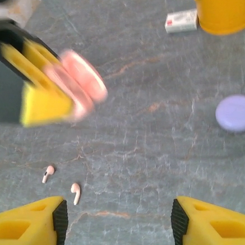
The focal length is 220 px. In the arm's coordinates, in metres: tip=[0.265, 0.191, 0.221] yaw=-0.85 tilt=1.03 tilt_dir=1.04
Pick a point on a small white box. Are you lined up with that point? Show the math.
Small white box: pixel (181, 20)
Going straight down, the gripper lands at: (199, 229)
Gap right in the picture ≈ 0.028 m (measured parallel to the ground, though from here the point appears left of the landing spot)
Gap up in the picture ≈ 0.331 m
Picture right, in the arm's axes = (cos(yaw), sin(yaw)) = (cos(-0.85), sin(-0.85)) = (0.660, -0.751)
Picture up, in the arm's axes = (-sin(yaw), cos(yaw)) = (0.751, 0.660)
Move = gap right · picture right + gap up · picture up = 0.028 · (0.660, -0.751) + 0.331 · (0.751, 0.660) = (0.267, 0.197) m
Goal = tip + move = (0.265, 0.191) + (0.267, 0.197) = (0.532, 0.388) m
Length of the move = √(0.267² + 0.197²) = 0.332 m
Lined up (within 0.02 m)? 0.332 ≥ 0.02, so no
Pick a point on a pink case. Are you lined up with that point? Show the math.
Pink case: pixel (78, 88)
Going straight down, the gripper lands at: (199, 229)
Gap right in the picture ≈ -0.052 m
Gap up in the picture ≈ 0.100 m
Picture right, in the arm's axes = (cos(yaw), sin(yaw)) = (cos(-0.85), sin(-0.85)) = (0.660, -0.751)
Picture up, in the arm's axes = (-sin(yaw), cos(yaw)) = (0.751, 0.660)
Move = gap right · picture right + gap up · picture up = -0.052 · (0.660, -0.751) + 0.100 · (0.751, 0.660) = (0.041, 0.105) m
Goal = tip + move = (0.265, 0.191) + (0.041, 0.105) = (0.306, 0.296) m
Length of the move = √(0.041² + 0.105²) = 0.113 m
Lined up (within 0.02 m)? 0.113 ≥ 0.02, so no
